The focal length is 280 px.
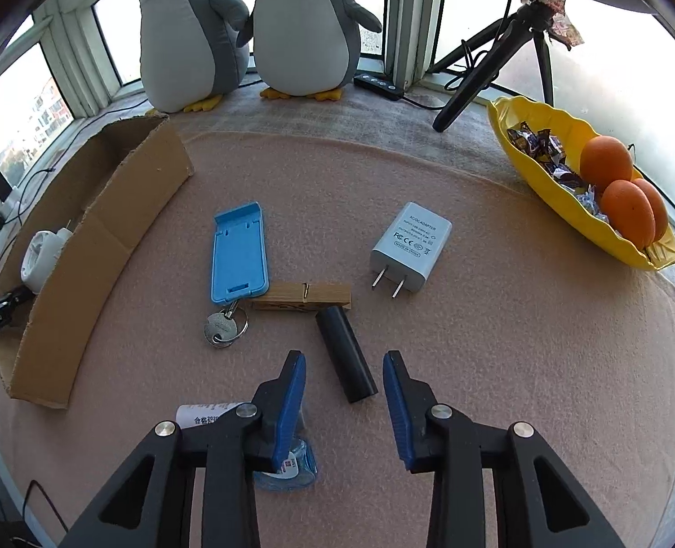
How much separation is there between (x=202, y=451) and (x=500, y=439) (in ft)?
0.29

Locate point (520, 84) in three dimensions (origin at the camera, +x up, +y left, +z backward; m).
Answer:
(0.278, -0.259, -0.263)

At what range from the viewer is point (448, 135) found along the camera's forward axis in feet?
0.82

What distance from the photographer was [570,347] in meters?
0.14

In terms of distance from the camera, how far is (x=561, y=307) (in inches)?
6.16

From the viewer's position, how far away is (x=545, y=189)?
16.3 cm

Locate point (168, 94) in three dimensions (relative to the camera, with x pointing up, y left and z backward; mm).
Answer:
(253, 235, -273)

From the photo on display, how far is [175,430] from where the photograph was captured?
0.06 m

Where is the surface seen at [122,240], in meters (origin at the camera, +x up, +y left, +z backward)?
(0.029, 0.168, -0.169)

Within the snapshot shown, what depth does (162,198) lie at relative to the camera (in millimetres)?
198

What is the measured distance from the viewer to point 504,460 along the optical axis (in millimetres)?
57

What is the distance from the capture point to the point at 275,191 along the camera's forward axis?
0.686 feet

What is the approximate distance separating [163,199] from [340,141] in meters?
0.17

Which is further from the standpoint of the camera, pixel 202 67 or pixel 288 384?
pixel 202 67

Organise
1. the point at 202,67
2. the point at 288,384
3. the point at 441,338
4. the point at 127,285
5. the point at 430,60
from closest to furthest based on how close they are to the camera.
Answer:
the point at 288,384
the point at 441,338
the point at 127,285
the point at 202,67
the point at 430,60

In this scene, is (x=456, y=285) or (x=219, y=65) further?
(x=219, y=65)

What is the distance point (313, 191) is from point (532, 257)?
0.18 metres

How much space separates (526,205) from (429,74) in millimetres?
232

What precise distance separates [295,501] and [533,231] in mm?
256

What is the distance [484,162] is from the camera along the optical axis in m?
0.23

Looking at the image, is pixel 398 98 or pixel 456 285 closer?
pixel 456 285

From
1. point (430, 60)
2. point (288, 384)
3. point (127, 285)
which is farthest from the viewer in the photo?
point (430, 60)

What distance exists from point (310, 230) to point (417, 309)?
89mm
